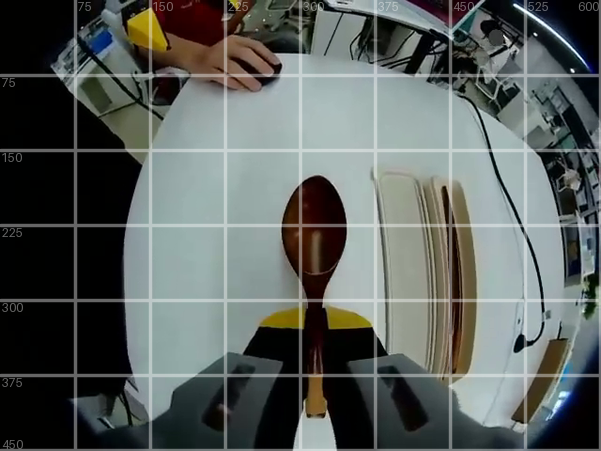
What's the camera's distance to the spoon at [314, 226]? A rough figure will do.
12 centimeters

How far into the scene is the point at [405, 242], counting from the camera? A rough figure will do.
18 centimeters

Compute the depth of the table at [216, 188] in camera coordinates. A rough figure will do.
18 centimeters

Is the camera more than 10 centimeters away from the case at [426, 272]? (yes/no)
yes

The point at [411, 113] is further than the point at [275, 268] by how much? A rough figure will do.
8 centimeters

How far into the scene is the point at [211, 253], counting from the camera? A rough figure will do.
16 centimeters

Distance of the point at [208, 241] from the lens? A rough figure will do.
16 centimeters

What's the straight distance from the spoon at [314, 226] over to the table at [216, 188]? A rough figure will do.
11 centimeters

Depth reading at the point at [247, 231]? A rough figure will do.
17 centimeters

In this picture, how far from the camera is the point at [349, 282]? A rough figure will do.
17 centimeters

